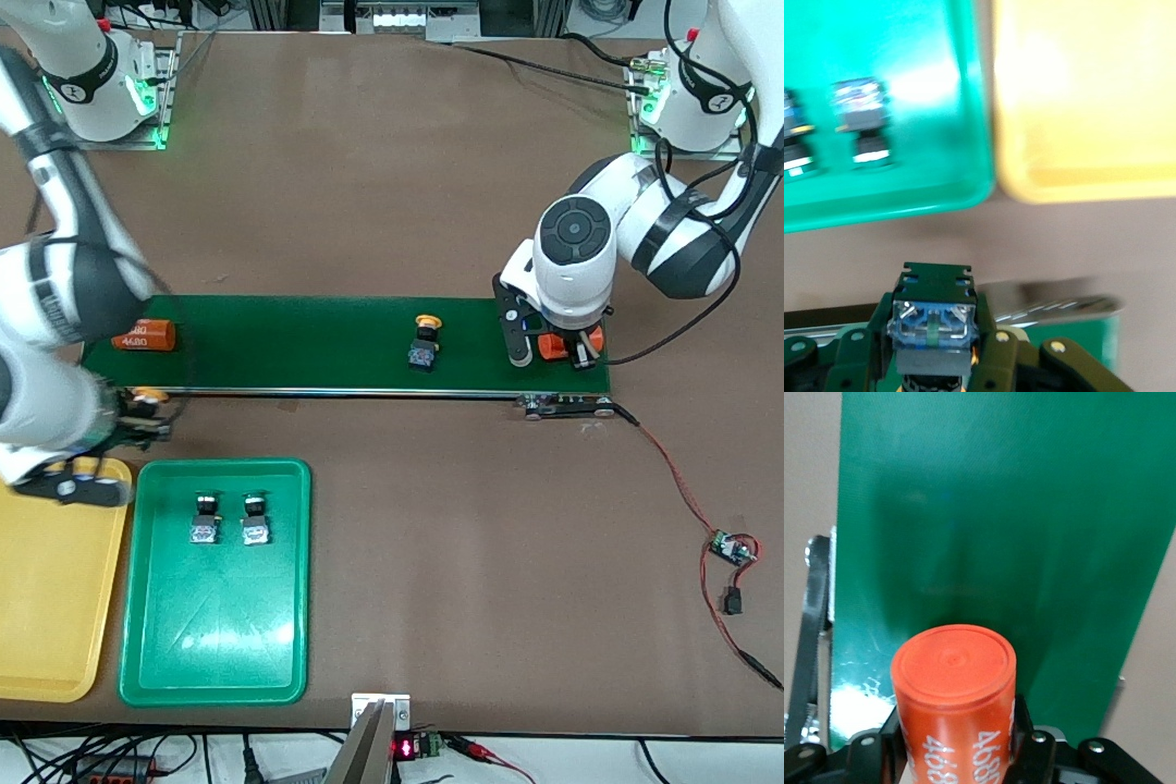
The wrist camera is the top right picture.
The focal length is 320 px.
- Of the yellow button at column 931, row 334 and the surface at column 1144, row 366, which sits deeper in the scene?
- the surface at column 1144, row 366
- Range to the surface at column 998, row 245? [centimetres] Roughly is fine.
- 33 cm
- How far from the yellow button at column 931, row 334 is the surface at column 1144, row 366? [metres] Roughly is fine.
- 0.38 m
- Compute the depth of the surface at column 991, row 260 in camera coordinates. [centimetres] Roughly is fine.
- 33 cm
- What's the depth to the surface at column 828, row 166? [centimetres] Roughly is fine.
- 29 cm
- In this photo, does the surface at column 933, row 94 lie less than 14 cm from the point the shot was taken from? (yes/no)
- no
